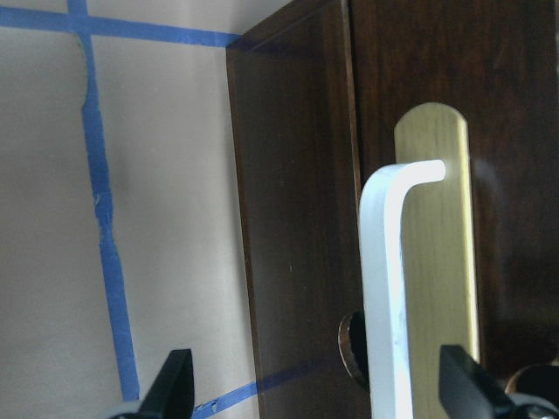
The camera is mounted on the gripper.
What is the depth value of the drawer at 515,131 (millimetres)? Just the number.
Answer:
126
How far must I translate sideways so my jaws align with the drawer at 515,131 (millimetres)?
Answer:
right by 61
